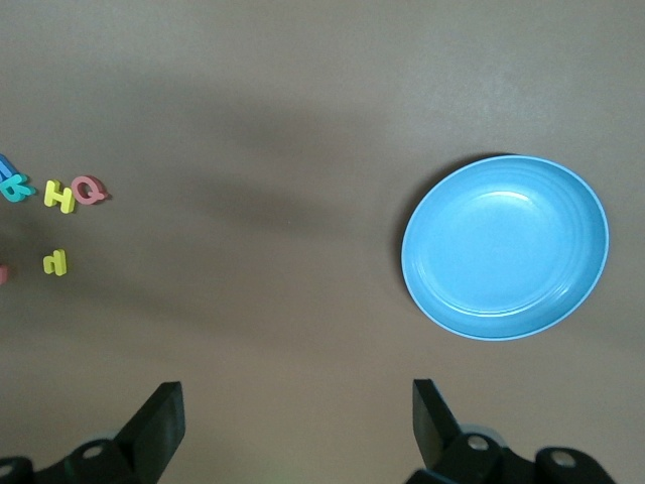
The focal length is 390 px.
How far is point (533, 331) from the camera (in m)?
0.409
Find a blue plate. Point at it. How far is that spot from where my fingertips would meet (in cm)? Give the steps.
Where the fingertips would meet: at (299, 385), depth ≈ 16.4 cm
Blue plate: at (507, 241), depth ≈ 40.4 cm
Ahead = object depth - fingertip depth = 40.4 - 16.4 = 24.0 cm
Right of the fingertips ≈ 20.1 cm
Down from the fingertips ≈ -6.2 cm
Distance = √(ahead² + right² + down²) = √(24.0² + 20.1² + (-6.2)²) = 31.9 cm
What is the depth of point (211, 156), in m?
0.413
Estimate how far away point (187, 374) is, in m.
0.512
